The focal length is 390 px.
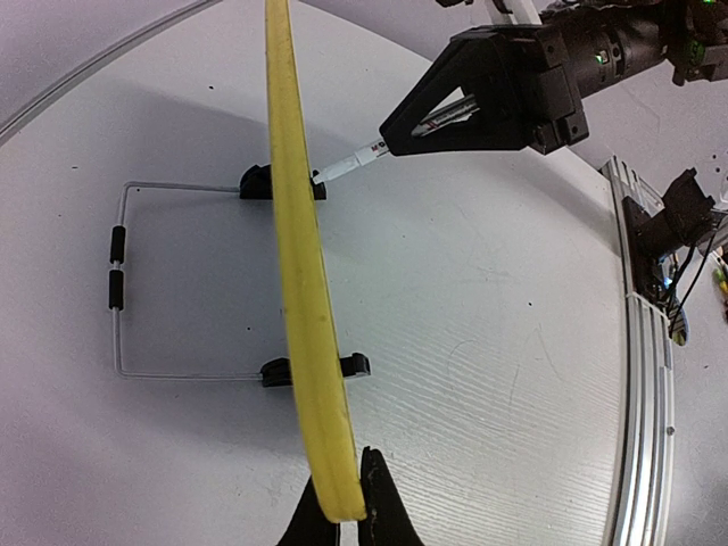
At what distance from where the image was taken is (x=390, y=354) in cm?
28.7

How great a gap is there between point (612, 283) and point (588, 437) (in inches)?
8.51

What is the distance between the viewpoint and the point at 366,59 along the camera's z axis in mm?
484

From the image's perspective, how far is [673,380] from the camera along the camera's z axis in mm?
364

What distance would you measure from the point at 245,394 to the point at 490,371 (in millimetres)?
199

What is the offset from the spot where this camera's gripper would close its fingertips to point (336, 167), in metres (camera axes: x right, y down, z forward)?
(-0.011, -0.110, 0.131)

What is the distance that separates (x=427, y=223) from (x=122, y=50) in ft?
1.364

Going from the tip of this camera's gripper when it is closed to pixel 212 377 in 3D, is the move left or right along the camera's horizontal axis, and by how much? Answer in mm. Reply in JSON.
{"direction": "left", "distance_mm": 94}

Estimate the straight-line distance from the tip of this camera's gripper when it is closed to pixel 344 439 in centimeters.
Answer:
5.8

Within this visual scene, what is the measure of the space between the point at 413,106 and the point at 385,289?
15.7cm

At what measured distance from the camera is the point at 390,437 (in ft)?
0.835

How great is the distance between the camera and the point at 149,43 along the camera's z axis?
38.1 centimetres

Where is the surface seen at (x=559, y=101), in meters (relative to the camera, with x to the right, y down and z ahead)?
(0.103, -0.082, 0.164)

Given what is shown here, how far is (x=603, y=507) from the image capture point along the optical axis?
0.881ft

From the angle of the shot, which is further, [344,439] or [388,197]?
[388,197]

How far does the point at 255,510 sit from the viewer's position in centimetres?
20.4

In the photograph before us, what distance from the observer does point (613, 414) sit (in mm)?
325

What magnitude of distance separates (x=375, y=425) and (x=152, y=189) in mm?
256

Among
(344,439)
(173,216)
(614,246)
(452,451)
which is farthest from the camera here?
(614,246)

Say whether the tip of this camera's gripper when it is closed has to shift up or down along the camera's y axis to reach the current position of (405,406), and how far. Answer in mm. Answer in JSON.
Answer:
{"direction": "down", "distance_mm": 51}

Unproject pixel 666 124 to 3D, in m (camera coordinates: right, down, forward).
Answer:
(0.532, -0.241, 0.482)

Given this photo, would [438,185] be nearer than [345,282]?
No

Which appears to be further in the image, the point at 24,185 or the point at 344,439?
the point at 24,185

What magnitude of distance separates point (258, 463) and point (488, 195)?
356 millimetres

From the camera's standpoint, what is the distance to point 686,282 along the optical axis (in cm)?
49.1

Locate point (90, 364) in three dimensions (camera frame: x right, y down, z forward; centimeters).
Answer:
(-17.6, 6.6, 21.2)

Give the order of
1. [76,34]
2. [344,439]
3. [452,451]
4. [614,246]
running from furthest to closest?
[614,246] → [76,34] → [452,451] → [344,439]
